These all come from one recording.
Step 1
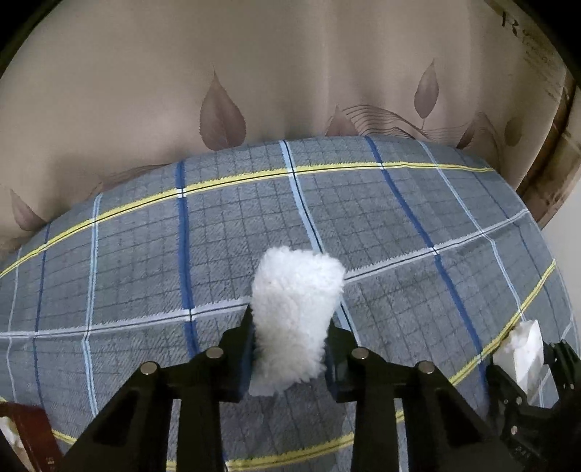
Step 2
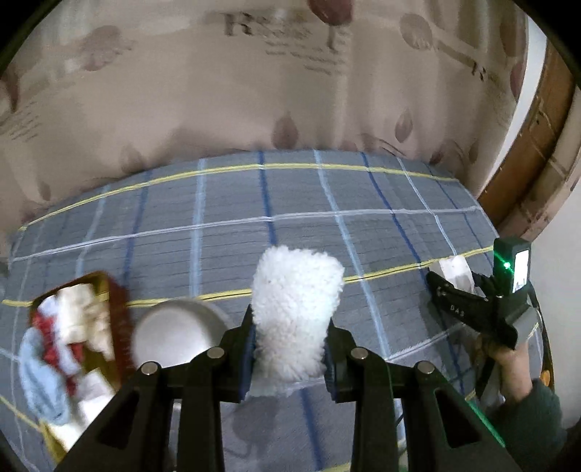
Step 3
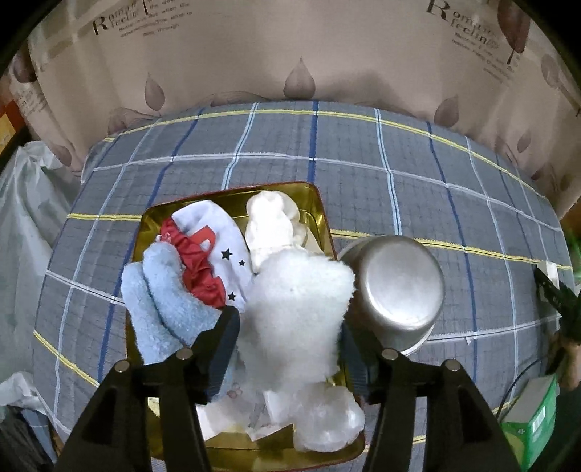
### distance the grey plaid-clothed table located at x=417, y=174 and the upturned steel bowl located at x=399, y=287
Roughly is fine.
Approximately 20 centimetres.

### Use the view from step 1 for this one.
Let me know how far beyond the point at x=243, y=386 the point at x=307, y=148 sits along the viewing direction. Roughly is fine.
Approximately 14 centimetres.

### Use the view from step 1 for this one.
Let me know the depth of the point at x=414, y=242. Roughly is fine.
Approximately 18 centimetres.

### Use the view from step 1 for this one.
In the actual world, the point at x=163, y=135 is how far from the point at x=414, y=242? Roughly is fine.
Approximately 26 centimetres.

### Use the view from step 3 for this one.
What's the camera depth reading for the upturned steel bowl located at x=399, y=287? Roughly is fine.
Approximately 16 centimetres.

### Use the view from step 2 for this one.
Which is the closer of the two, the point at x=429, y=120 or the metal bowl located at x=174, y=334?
The metal bowl located at x=174, y=334.

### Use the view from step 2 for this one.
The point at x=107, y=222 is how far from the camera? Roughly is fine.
Approximately 28 centimetres.

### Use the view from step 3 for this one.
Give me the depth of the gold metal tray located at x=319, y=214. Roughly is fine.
Approximately 19 centimetres.

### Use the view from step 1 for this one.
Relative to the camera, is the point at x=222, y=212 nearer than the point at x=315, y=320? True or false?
False.

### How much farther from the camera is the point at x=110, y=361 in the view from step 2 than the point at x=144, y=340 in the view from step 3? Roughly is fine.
4 centimetres.

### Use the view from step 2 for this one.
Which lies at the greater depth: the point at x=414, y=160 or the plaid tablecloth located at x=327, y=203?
The point at x=414, y=160.

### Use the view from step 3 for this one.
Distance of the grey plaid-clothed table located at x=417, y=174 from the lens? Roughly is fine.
Approximately 27 centimetres.

